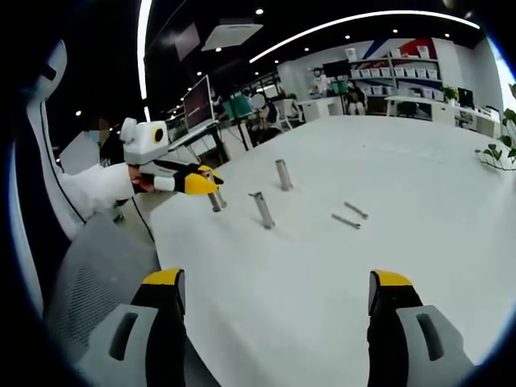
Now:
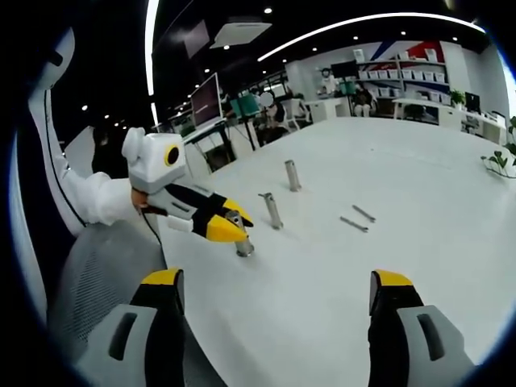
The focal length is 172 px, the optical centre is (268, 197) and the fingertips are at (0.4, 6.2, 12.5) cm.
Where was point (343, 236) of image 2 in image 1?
[335, 234]
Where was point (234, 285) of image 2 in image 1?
[229, 284]
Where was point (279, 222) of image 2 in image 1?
[270, 221]
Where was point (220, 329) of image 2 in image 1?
[216, 327]
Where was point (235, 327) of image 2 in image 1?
[234, 323]
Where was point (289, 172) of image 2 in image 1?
[280, 171]
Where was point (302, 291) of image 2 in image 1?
[296, 289]
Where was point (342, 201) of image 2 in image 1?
[334, 199]
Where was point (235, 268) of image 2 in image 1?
[229, 267]
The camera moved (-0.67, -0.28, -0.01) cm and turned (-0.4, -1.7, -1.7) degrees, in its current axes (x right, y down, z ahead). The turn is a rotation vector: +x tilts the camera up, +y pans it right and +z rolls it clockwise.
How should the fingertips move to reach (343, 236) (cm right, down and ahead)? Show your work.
Same point in image 1: (335, 234)
Lens distortion: small
With the camera's turn undone = (335, 234) rotated by (0.4, 1.7, 1.7) degrees = (340, 235)
Shift in x = 340 - 343 = -3 px, too small to triangulate
Depth ≈ 22.1 cm
Right of the camera ≈ 10.5 cm
Down from the camera ≈ 5.5 cm
From the fingertips = (right, down, depth) - fingertips = (10.5, 5.5, 22.1) - (0.4, 6.2, 12.5) = (10.1, -0.7, 9.6) cm
Between the fingers? no
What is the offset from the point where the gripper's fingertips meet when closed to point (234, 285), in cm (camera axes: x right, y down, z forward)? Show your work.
Same point in image 1: (229, 284)
Lens distortion: too large to triangulate
Depth ≈ 20.1 cm
Right of the camera ≈ -4.5 cm
Down from the camera ≈ 11.7 cm
From the fingertips = (right, down, depth) - fingertips = (-4.5, 11.7, 20.1) - (0.4, 6.2, 12.5) = (-4.9, 5.5, 7.6) cm
Between the fingers? no
